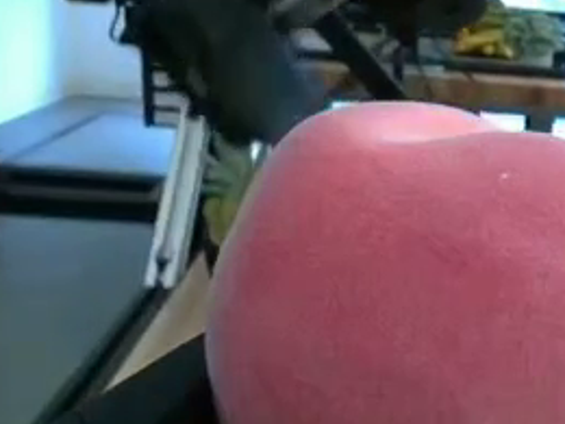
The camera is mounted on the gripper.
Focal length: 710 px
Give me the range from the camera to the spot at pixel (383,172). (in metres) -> 0.078m.
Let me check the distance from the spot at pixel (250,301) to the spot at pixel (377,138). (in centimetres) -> 2.4cm.
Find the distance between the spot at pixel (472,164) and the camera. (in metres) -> 0.076m.
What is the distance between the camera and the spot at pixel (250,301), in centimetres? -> 7.9cm.
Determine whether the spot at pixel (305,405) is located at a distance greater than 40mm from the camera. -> Yes.
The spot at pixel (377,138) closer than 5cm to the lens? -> No.
